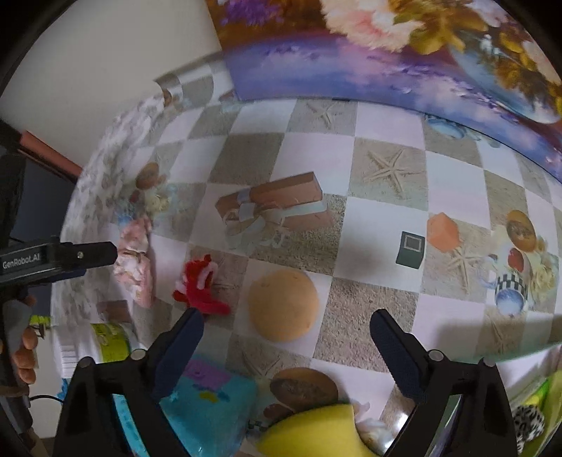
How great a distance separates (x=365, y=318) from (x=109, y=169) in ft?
1.482

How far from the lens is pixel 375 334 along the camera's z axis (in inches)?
3.88

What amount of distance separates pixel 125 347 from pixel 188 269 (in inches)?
4.96

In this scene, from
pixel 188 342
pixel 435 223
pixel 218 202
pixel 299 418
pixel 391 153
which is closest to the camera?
pixel 188 342

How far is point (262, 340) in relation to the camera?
152 millimetres

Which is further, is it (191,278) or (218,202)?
(218,202)

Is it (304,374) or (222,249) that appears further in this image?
(222,249)

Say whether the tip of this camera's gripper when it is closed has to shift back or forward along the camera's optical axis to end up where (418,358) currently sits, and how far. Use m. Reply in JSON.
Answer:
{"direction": "back", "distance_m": 0.066}

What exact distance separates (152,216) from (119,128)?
1.110ft

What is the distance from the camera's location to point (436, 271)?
12.9cm

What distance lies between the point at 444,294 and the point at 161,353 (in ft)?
0.569

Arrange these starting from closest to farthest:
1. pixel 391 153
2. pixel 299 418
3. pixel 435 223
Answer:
pixel 299 418 → pixel 435 223 → pixel 391 153

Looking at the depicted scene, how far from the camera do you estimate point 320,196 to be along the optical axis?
16.4cm

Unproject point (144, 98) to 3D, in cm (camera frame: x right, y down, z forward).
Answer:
(-31.6, -33.5, 32.0)

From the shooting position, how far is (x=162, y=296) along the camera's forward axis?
0.184 metres

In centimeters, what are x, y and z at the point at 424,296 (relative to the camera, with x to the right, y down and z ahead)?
(10.0, 3.5, 12.8)

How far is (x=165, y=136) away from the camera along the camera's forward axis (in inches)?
9.63

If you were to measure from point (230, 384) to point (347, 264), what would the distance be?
11.9 cm

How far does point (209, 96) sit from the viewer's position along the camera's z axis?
9.45 inches

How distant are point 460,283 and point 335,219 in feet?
0.364

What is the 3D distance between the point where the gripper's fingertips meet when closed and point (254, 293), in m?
0.040

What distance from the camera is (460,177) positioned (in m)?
0.134

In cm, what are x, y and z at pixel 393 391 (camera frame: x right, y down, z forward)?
(8.0, 10.6, 11.7)

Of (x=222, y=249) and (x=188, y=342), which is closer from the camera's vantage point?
(x=188, y=342)

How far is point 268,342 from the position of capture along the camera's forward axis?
0.150 m

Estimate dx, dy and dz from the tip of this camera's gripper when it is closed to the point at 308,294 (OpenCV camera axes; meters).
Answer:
(0.016, -0.003, 0.022)

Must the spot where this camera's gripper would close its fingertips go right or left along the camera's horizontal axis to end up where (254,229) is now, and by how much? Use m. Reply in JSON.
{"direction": "left", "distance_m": 0.025}
